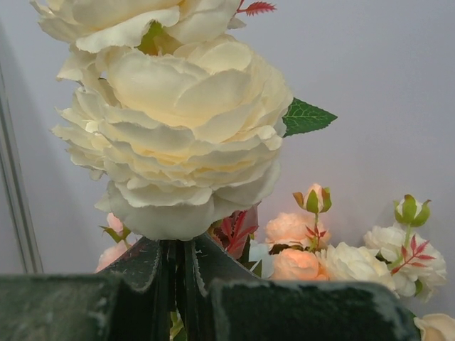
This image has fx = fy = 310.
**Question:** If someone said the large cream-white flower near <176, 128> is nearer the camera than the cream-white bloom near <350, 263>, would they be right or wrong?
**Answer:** right

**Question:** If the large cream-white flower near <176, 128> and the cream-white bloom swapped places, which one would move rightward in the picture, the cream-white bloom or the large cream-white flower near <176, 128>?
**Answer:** the large cream-white flower

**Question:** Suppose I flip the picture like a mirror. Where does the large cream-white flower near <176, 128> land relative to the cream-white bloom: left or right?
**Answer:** right

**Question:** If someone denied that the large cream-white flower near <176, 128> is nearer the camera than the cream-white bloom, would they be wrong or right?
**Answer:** wrong

